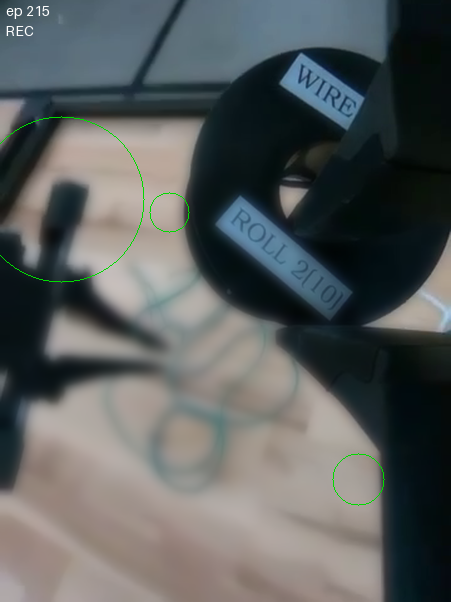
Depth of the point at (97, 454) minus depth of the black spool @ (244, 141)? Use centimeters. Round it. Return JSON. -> {"estimate_cm": 31}
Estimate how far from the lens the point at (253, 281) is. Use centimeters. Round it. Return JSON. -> {"estimate_cm": 10}
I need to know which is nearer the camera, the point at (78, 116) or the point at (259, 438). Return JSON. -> {"estimate": "point at (259, 438)"}
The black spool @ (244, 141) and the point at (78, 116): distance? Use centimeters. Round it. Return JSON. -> {"estimate_cm": 67}
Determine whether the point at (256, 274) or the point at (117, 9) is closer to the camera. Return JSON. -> {"estimate": "point at (256, 274)"}
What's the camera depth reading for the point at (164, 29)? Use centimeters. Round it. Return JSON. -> {"estimate_cm": 214}
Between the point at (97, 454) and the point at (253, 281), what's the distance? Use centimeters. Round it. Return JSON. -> {"estimate_cm": 38}
